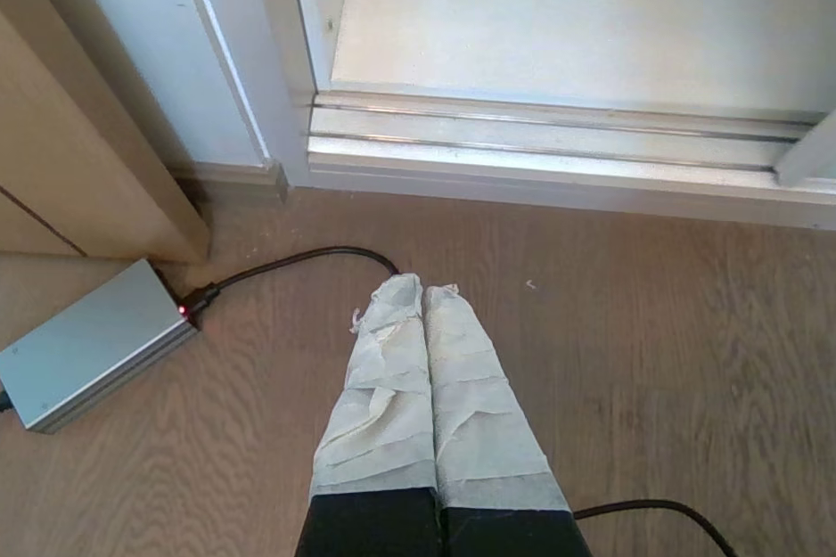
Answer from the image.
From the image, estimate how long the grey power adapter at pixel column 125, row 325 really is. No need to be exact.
About 21cm, I think.
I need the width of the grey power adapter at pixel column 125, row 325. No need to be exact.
I'd estimate 11cm.
